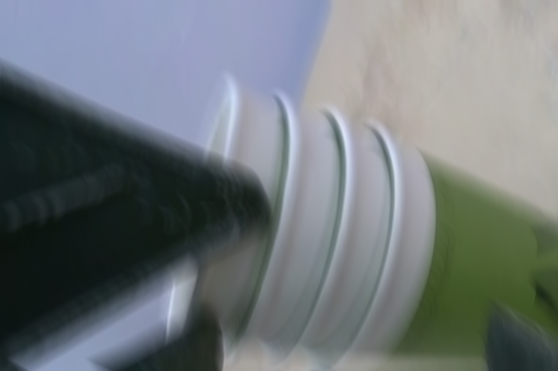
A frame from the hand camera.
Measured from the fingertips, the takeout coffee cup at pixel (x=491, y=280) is 5.3 cm away.
